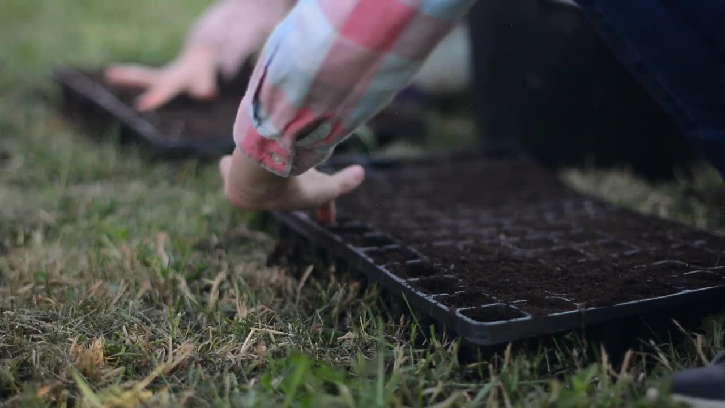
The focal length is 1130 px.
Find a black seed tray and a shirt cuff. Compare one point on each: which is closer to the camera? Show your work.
Black seed tray: at (160, 123), depth ≈ 166.4 cm
Shirt cuff: at (282, 146), depth ≈ 98.1 cm
Depths: 98.1 < 166.4
Closer: shirt cuff
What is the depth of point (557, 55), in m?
1.60
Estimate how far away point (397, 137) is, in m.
1.76
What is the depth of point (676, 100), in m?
1.02
